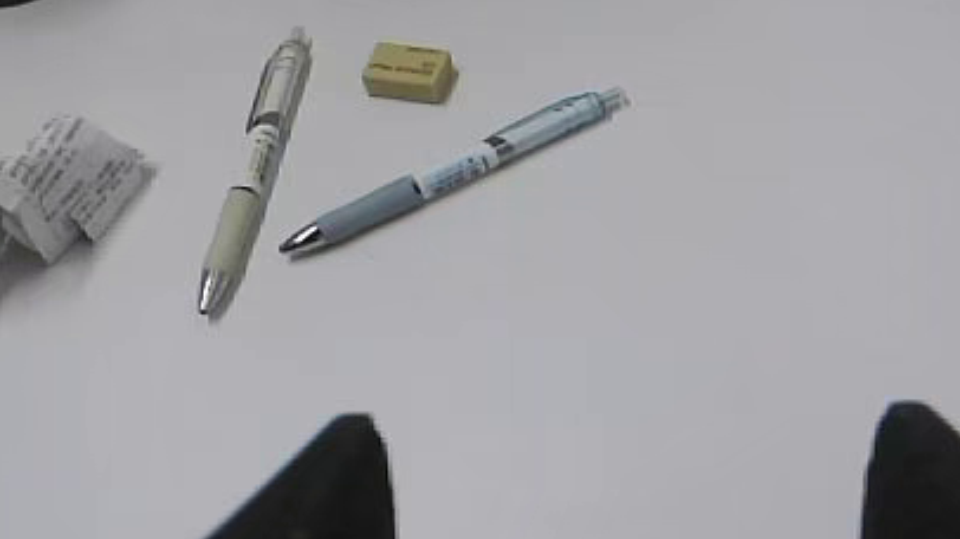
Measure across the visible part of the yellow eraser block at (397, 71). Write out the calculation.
Actual size: about 3.5 cm
Opposite edges: (367, 67), (454, 79)
Apparent size = sqrt((454 - 367)^2 + (79 - 67)^2) = 88 px
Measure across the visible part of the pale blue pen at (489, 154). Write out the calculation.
Actual size: about 14.4 cm
Opposite edges: (285, 252), (622, 91)
Apparent size = sqrt((622 - 285)^2 + (252 - 91)^2) = 373 px
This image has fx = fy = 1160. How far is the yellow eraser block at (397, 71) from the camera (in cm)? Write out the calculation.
Depth = focal length * actual size / apparent size = 1160 * 3.5 / 88 = 46.1 cm
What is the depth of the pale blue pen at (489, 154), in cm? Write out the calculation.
Depth = focal length * actual size / apparent size = 1160 * 14.4 / 373 = 44.8 cm
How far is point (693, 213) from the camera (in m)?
0.426
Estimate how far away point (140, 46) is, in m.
0.497
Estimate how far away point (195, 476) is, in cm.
37.0
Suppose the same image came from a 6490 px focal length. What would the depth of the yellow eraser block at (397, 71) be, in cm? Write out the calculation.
Depth = focal length * actual size / apparent size = 6490 * 3.5 / 88 = 258.1 cm
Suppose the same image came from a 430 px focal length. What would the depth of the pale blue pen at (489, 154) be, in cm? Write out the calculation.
Depth = focal length * actual size / apparent size = 430 * 14.4 / 373 = 16.6 cm
